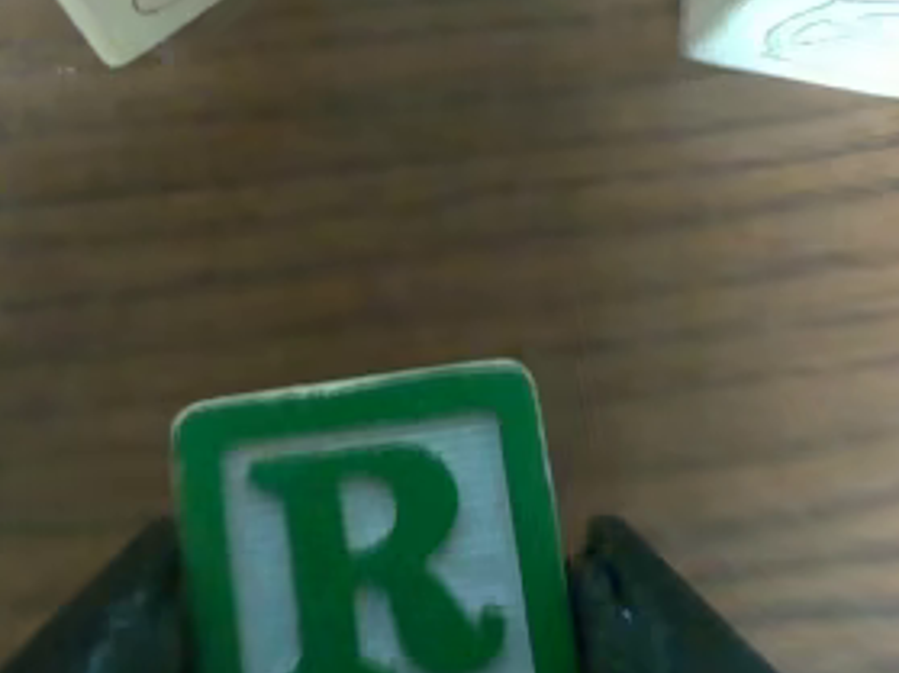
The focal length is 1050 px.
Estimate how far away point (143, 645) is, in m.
0.07
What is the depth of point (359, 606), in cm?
7.9
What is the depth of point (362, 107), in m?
0.12
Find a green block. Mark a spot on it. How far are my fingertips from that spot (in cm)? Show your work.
Where the fingertips would meet: at (364, 577), depth ≈ 9.5 cm
Green block: at (372, 529), depth ≈ 8.0 cm
Forward = object depth - fingertip depth = 8.0 - 9.5 = -1.5 cm
Right of the fingertips ≈ 0.1 cm
Down from the fingertips ≈ -0.9 cm
Straight-line distance = √(forward² + right² + down²) = √((-1.5)² + 0.1² + (-0.9)²) = 1.8 cm
